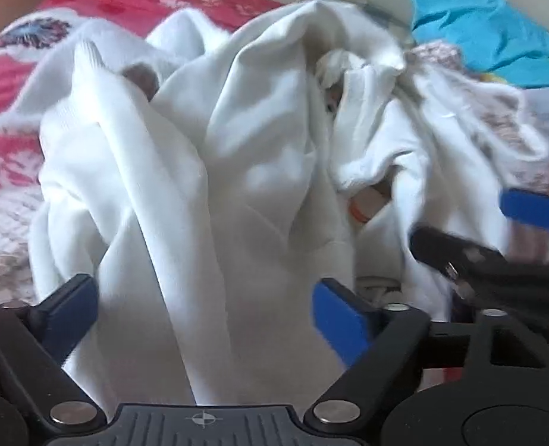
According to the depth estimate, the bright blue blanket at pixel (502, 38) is 19 in from the camera.
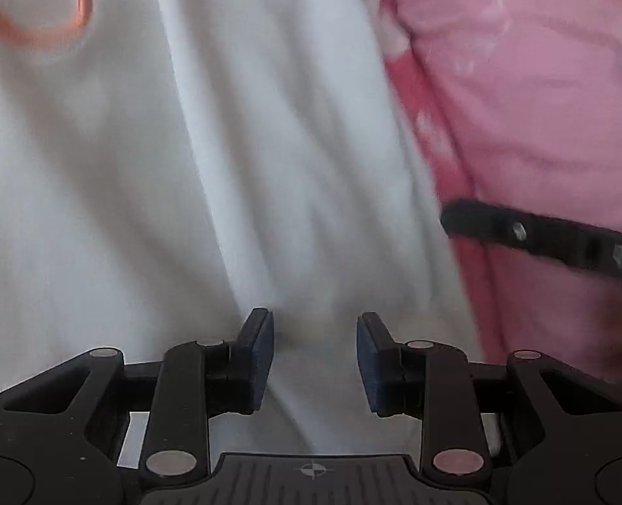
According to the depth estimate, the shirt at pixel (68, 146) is 5 in from the camera.
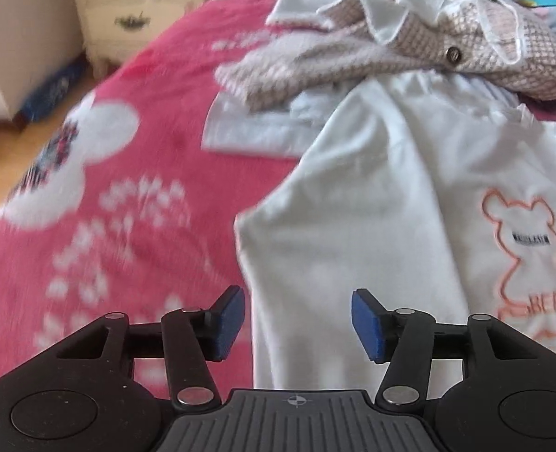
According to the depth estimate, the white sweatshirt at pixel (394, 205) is 11 in from the camera.
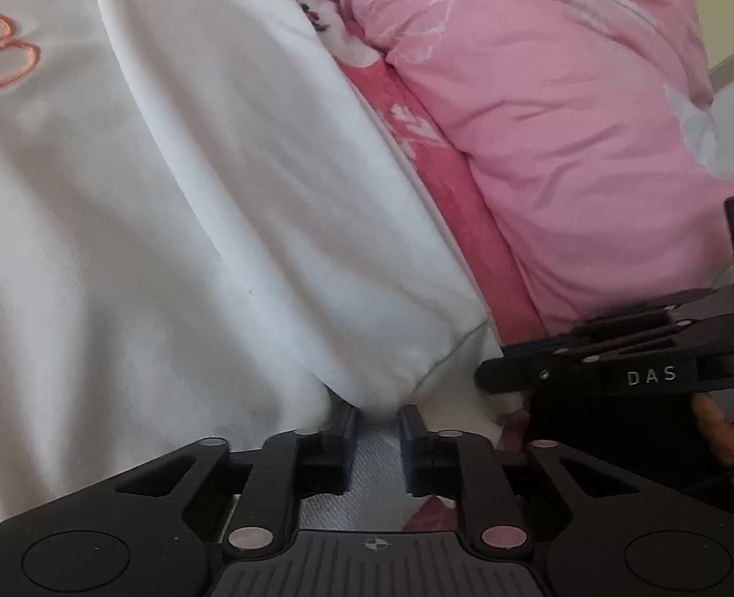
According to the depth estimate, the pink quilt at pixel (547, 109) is 10 in from the camera.
